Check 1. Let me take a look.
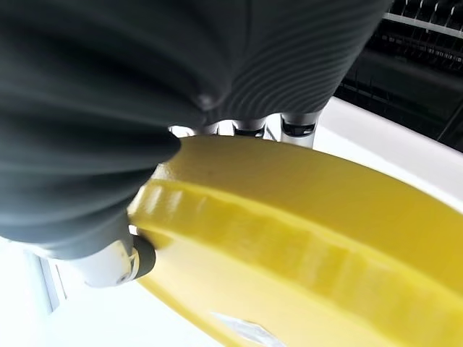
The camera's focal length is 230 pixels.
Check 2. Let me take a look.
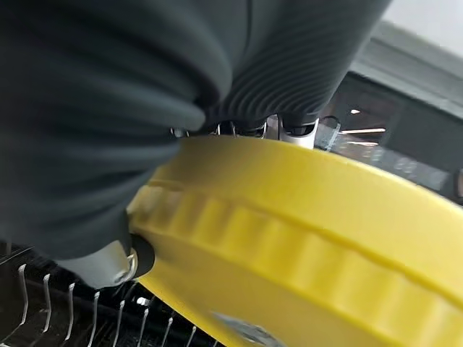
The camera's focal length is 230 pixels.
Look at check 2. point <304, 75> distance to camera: 7.7 cm
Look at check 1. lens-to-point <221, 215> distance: 8.7 cm
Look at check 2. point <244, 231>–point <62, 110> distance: 6.2 cm
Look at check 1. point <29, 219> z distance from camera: 6.0 cm
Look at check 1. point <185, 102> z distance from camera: 6.3 cm
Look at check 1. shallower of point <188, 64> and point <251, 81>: point <188, 64>
